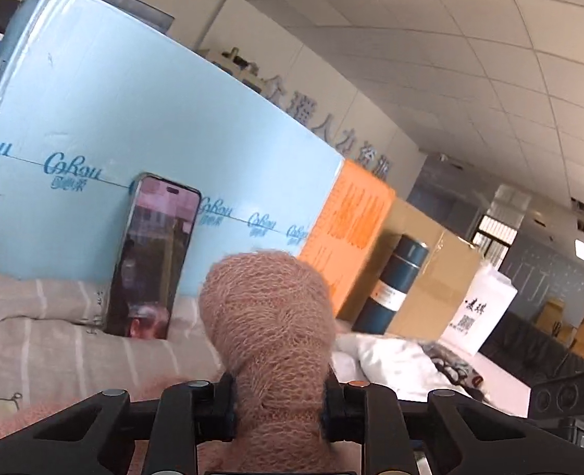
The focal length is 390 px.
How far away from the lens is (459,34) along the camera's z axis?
2.566 meters

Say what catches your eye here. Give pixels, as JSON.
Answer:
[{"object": "fuzzy pink cable-knit sweater", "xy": [270, 330]}]

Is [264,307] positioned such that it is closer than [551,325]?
Yes

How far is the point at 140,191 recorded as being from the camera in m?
0.326

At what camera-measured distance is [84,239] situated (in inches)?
12.30

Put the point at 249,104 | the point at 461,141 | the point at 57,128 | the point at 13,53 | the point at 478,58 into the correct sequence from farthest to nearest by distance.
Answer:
the point at 461,141 → the point at 478,58 → the point at 249,104 → the point at 57,128 → the point at 13,53

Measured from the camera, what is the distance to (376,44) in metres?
3.521

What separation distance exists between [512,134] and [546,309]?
3.042 meters

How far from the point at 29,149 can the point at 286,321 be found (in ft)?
0.823

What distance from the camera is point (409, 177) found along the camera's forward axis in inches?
249.66

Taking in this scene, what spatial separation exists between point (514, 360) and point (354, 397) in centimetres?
215.1

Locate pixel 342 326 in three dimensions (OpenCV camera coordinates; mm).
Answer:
(100, 173, 749)

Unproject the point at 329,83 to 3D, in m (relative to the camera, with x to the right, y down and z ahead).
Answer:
(0.488, -2.005, 4.763)

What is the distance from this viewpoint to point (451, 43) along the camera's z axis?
275.9 cm

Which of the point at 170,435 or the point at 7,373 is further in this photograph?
the point at 7,373

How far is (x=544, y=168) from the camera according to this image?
4.015 metres

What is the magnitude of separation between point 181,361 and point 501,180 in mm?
6271

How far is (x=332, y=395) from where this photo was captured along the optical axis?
10.7cm
